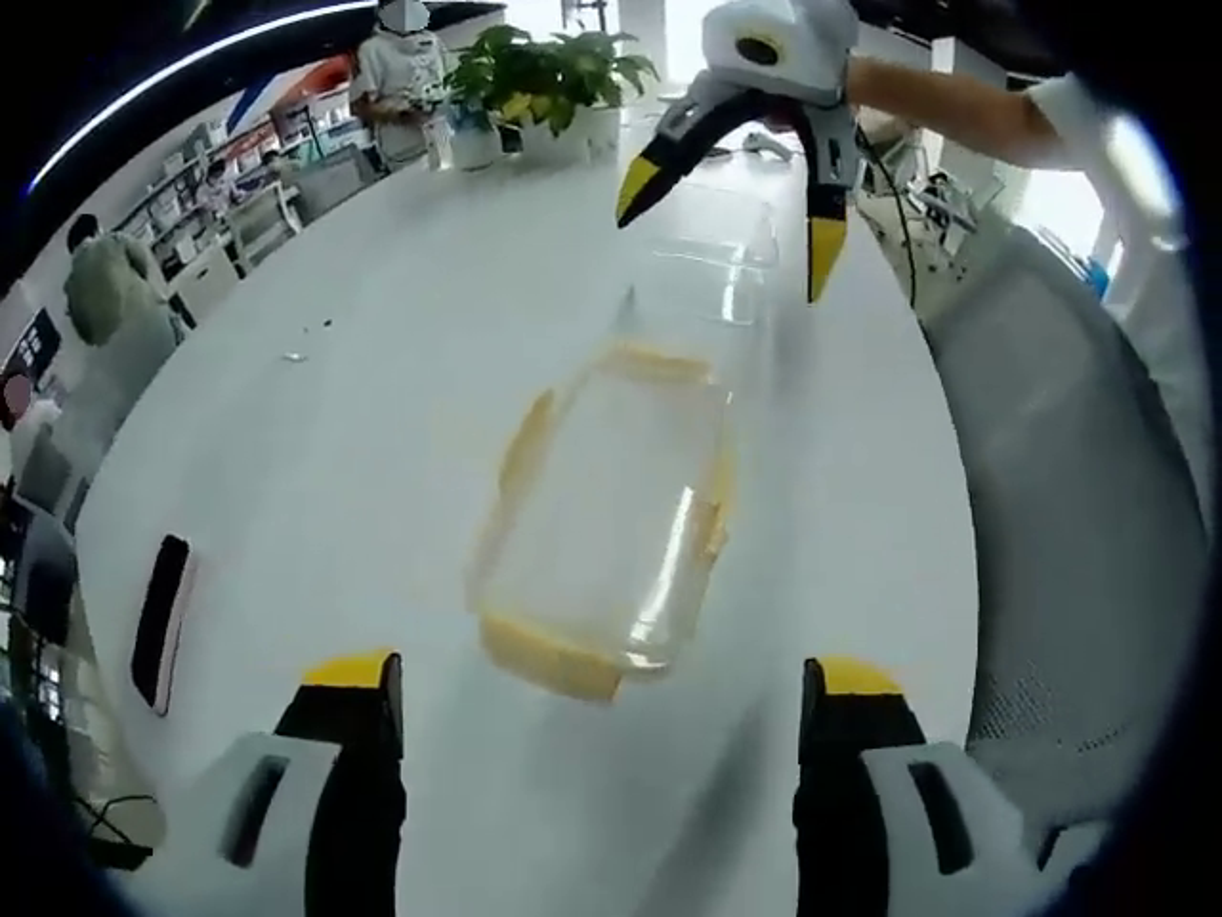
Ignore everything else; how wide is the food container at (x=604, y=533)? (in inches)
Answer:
Roughly 4.6in.
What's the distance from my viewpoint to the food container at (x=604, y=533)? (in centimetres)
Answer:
Roughly 19.6cm.
